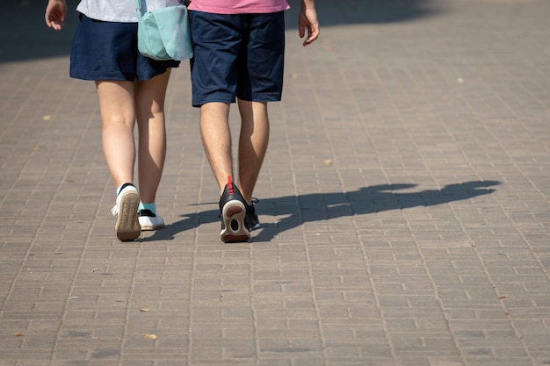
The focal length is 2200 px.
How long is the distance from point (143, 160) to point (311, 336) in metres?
3.60

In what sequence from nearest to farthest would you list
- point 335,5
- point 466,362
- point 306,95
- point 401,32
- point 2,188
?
1. point 466,362
2. point 2,188
3. point 306,95
4. point 401,32
5. point 335,5

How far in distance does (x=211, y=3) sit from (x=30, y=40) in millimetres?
18258

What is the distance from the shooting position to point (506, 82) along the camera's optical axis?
2233 centimetres

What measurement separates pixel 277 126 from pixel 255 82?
21.6 feet

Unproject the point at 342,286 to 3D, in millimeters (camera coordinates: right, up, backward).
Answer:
(313, -483, -10234)

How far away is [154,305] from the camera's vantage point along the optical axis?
971 cm

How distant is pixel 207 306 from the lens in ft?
31.7

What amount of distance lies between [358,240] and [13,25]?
21274 millimetres

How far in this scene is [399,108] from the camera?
64.7 ft

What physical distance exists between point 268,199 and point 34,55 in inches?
535

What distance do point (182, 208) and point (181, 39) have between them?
6.73ft

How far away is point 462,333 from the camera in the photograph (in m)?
8.95

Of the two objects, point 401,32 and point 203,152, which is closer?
point 203,152

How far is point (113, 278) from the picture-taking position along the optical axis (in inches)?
414

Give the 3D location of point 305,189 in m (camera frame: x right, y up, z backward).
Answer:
(0.20, -0.04, -14.27)

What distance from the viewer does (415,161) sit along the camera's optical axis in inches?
617

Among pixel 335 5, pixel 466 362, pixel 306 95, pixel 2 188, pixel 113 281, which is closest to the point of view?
pixel 466 362

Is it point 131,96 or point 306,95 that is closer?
point 131,96

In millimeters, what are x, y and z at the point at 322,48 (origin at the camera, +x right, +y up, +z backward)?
(600, 1686, -27547)

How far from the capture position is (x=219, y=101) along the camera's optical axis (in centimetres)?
1170

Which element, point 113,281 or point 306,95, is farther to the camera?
point 306,95

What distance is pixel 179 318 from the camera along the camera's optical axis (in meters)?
9.36
